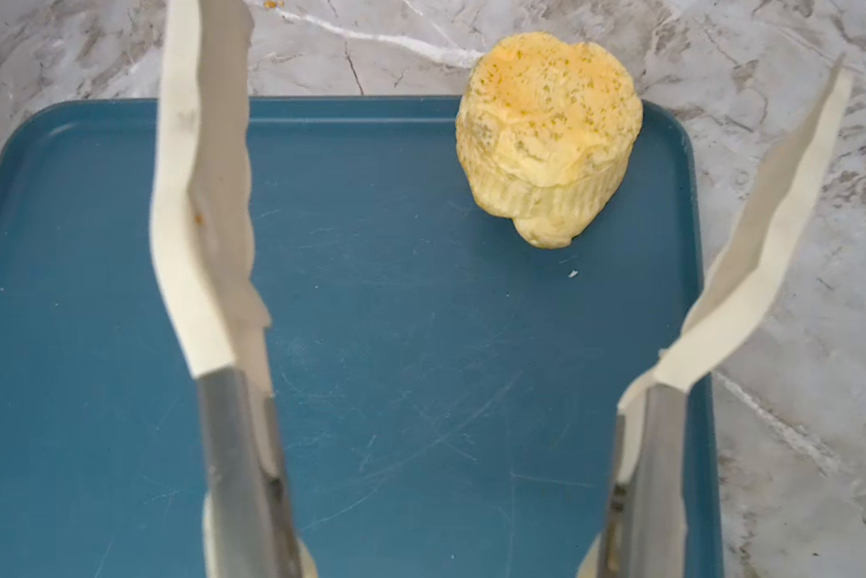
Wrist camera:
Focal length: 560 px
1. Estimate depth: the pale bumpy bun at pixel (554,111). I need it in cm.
24.0 centimetres
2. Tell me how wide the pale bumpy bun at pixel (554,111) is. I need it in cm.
7.6 centimetres
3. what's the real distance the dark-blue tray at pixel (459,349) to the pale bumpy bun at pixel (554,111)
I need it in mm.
106 millimetres
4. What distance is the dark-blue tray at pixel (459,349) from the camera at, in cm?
26.0 centimetres
